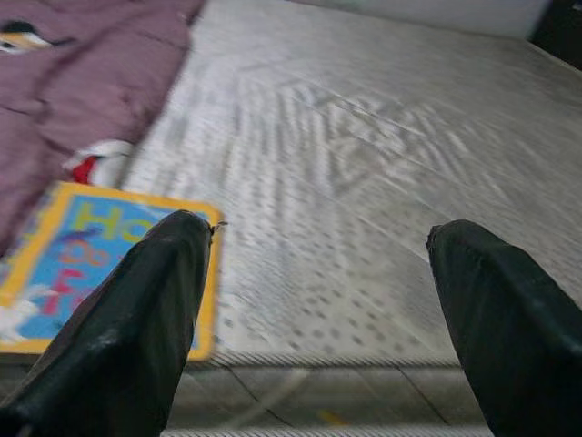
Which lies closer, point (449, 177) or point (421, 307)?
point (421, 307)

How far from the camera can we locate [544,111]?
34.70 inches

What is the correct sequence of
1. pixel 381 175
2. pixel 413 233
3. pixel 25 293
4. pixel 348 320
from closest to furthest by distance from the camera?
pixel 25 293, pixel 348 320, pixel 413 233, pixel 381 175

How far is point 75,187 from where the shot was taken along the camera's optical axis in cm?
37.9

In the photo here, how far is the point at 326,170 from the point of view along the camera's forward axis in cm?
52.0

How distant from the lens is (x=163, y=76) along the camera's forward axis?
629 millimetres

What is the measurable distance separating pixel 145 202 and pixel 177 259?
0.347 meters

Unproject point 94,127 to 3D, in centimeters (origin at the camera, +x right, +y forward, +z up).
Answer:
(-23.9, 44.3, 10.5)

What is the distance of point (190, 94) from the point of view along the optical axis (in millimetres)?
634

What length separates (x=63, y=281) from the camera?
29.7 centimetres

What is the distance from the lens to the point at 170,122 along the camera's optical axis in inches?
21.74

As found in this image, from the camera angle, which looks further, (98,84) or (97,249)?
(98,84)

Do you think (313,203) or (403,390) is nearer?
(403,390)

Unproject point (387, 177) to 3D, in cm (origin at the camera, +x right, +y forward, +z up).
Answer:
(13.7, 53.2, 5.2)

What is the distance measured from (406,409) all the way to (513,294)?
0.984 ft

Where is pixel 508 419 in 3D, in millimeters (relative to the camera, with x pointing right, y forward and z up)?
(40, 68, -38)

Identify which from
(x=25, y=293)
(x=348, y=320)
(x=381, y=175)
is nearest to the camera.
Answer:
(x=25, y=293)

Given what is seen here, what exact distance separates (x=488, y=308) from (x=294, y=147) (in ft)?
1.638

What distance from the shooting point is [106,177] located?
40.9 cm

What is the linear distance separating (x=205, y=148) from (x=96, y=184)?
0.159 metres

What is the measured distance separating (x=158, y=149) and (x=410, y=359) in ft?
1.292

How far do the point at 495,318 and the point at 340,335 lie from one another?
270 millimetres

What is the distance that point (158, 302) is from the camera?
6.4 centimetres
